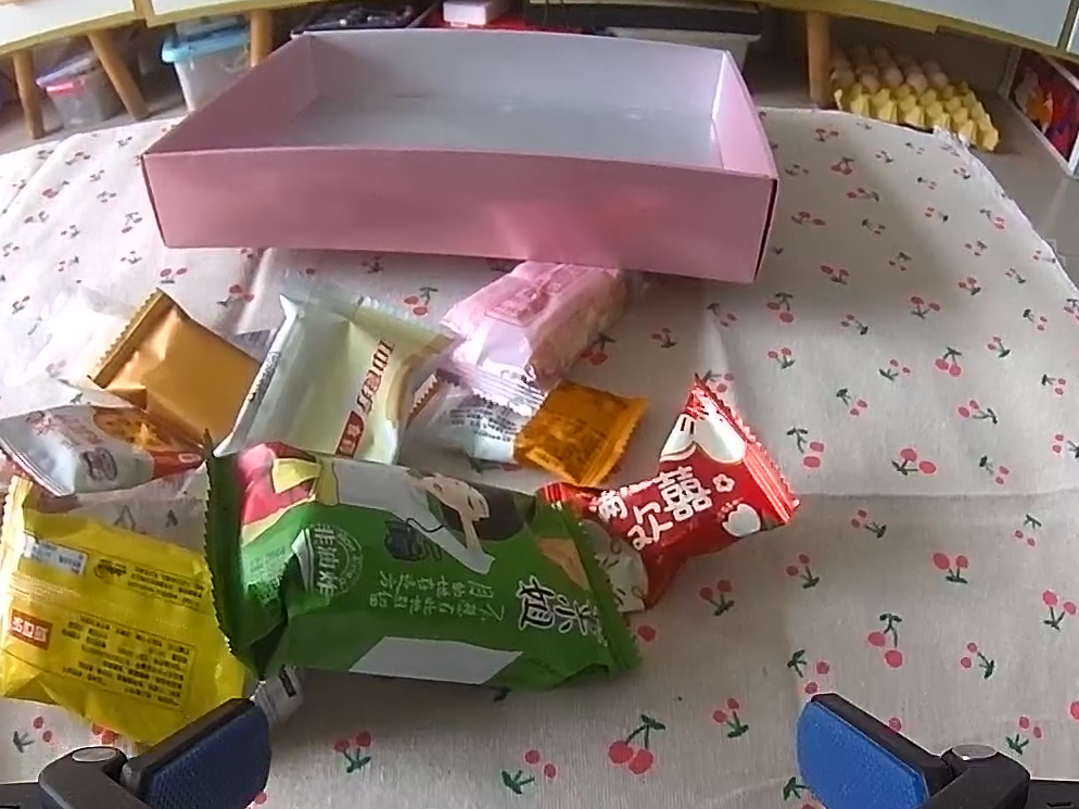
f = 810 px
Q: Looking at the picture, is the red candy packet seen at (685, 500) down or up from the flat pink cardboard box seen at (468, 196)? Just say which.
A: down
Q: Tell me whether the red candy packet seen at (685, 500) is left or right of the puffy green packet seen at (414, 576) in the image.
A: right
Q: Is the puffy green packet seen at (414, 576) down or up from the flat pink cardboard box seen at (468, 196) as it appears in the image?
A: down
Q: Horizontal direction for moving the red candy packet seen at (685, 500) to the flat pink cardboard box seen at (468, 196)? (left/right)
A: left
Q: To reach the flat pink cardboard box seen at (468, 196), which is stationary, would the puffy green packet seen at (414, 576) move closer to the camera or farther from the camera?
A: farther
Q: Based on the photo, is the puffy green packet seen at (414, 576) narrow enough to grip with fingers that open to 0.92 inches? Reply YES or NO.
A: NO.
